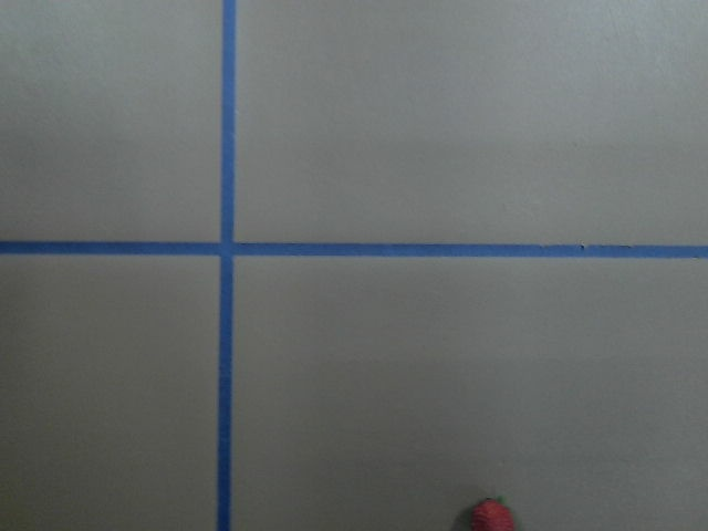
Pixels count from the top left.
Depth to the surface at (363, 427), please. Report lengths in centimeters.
38.4 cm.
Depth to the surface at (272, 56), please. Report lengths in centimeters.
38.3 cm.
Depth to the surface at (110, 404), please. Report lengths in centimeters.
37.9 cm.
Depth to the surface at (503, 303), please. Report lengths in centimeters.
38.7 cm.
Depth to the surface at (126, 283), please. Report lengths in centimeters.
38.0 cm.
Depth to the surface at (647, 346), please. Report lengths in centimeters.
39.0 cm.
